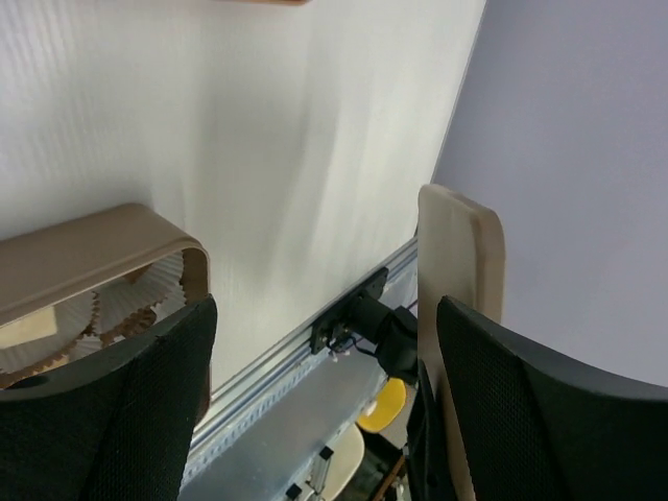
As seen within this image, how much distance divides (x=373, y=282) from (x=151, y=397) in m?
0.599

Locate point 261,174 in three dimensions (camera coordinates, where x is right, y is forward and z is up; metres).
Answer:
(-0.063, 0.350, 0.066)

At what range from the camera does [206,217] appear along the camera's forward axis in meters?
0.319

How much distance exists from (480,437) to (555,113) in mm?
697

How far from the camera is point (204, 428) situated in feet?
1.522

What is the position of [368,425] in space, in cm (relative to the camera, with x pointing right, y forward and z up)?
(10.4, 124.9, -52.8)

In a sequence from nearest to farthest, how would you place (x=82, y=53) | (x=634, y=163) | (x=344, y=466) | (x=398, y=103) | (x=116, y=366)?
(x=116, y=366) < (x=82, y=53) < (x=398, y=103) < (x=634, y=163) < (x=344, y=466)

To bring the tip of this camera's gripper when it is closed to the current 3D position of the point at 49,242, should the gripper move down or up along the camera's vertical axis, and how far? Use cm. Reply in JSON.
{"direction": "up", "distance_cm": 2.4}

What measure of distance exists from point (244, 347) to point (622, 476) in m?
0.436

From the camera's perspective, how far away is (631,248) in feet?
2.177

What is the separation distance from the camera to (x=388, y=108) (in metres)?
0.476

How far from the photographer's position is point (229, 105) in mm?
288

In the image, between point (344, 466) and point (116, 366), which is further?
point (344, 466)

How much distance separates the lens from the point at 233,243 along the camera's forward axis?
0.360 m

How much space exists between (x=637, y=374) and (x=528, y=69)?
0.575 metres

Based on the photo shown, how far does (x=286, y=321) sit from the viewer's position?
515 mm

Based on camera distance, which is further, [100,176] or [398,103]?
[398,103]

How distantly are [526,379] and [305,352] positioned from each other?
21.55 inches

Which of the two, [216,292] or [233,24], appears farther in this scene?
[216,292]

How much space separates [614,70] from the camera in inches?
23.24

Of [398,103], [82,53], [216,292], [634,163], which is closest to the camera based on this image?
[82,53]

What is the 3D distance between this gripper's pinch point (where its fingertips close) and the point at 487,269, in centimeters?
8.9

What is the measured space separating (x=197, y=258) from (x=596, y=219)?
0.673 metres

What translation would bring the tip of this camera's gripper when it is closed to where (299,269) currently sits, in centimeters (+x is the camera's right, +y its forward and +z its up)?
(-3.9, 33.1, -0.2)

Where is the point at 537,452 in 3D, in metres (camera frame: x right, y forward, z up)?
(0.036, 0.073, -0.036)

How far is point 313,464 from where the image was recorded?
0.968m

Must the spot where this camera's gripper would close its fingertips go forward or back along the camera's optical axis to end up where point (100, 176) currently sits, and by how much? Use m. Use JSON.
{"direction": "forward", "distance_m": 0.086}
